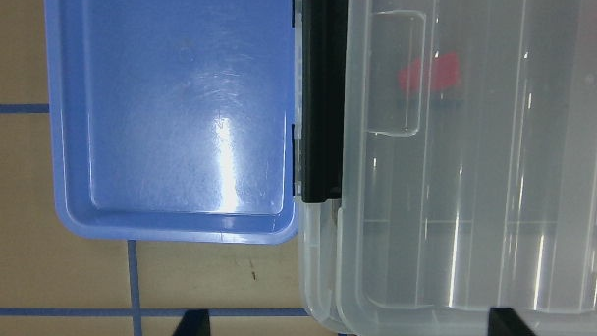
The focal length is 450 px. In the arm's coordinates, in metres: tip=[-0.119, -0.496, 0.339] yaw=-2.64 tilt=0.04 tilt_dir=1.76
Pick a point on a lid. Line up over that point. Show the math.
Lid: at (169, 8)
Spot straight below the gripper: (337, 196)
Error right in the image ≈ -0.169 m
Error up in the image ≈ 0.160 m
Image right, in the arm's axes = (cos(yaw), sin(yaw)) = (cos(-2.64), sin(-2.64)) = (-0.877, -0.481)
Image up, in the arm's axes = (-sin(yaw), cos(yaw)) = (0.481, -0.877)
Move = error right × image right + error up × image up = -0.169 × (-0.877, -0.481) + 0.160 × (0.481, -0.877) = (0.225, -0.059) m
Target = tip + move = (-0.119, -0.496) + (0.225, -0.059) = (0.106, -0.555) m
Length of the move = √(0.225² + (-0.059)²) = 0.233 m
Lined up already (within 0.02 m)? 0.233 ≥ 0.02, so no
